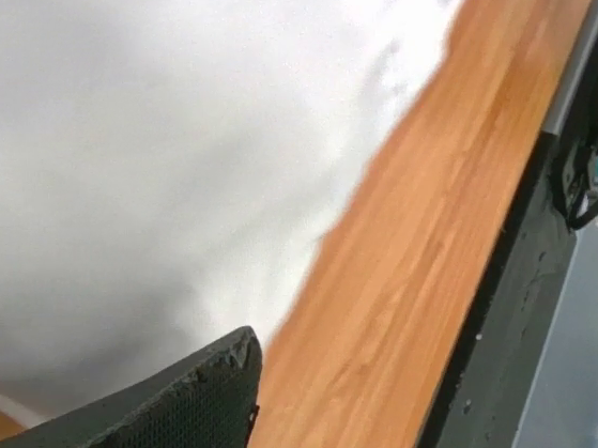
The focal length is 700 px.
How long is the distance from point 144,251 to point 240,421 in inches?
2.02

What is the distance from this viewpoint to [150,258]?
174 mm

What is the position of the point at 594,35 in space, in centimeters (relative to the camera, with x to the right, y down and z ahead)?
(22.0, -14.3, 49.5)

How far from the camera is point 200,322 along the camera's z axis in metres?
0.191

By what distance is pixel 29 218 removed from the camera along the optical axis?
14.7cm

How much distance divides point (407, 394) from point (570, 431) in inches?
14.65

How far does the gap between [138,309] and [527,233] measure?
0.302 metres

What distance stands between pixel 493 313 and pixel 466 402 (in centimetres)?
5.3

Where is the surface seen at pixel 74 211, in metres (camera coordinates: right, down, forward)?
(-0.044, -0.002, 0.155)

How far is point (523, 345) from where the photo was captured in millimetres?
431

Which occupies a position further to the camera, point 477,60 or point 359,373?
point 477,60

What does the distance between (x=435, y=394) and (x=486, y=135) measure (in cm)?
13.4

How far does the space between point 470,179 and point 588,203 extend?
0.653 feet

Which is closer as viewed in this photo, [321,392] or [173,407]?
[173,407]

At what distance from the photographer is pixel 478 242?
1.157 ft

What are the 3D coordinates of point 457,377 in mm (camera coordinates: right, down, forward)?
(83, 81, 355)

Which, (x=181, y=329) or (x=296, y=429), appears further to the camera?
(x=296, y=429)

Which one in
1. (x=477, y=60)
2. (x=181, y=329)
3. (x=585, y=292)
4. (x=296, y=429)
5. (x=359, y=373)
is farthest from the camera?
(x=585, y=292)

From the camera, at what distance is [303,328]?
9.10 inches

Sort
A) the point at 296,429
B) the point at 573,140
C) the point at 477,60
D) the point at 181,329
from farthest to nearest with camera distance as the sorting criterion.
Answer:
the point at 573,140, the point at 477,60, the point at 296,429, the point at 181,329

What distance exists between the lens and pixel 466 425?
368mm

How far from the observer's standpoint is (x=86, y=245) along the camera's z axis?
159mm

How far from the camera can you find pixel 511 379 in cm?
42.1
